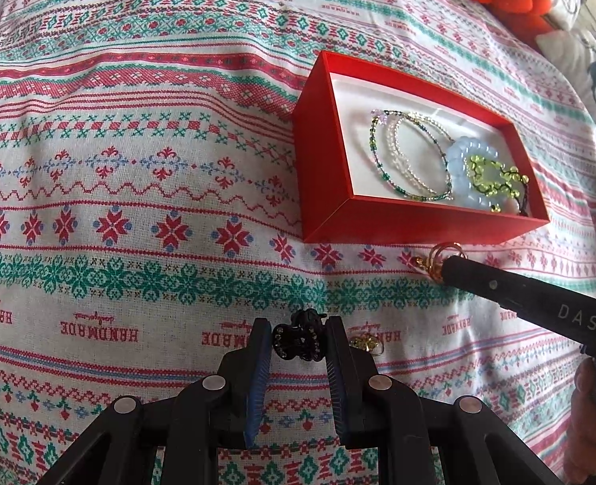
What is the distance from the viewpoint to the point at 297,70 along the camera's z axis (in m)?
0.190

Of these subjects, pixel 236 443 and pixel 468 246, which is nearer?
pixel 236 443

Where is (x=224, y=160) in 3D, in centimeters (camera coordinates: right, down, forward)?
(-3.7, -4.2, 14.2)

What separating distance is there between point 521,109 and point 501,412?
1.343ft

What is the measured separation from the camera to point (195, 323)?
0.124 metres

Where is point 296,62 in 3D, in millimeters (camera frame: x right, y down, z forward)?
(-2, -135, 190)

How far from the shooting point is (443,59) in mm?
264

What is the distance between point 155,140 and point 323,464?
0.184m

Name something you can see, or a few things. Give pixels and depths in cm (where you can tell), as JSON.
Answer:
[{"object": "red box", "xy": [324, 200], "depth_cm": 13.4}, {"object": "small black hair clip", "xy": [298, 338], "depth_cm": 11.1}, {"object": "green bead bracelet", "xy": [490, 176]}, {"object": "blue bead bracelet", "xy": [462, 164]}]

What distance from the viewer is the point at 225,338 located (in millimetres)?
128

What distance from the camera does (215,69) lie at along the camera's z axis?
0.163 metres

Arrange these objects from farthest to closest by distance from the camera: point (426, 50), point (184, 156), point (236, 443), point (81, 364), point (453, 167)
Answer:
point (426, 50), point (453, 167), point (184, 156), point (81, 364), point (236, 443)

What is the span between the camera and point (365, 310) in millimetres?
158

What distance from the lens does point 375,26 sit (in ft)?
0.775

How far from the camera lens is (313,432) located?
11.8 centimetres

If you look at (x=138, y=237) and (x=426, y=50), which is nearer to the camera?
(x=138, y=237)

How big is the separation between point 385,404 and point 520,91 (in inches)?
19.67

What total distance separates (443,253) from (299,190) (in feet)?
0.363
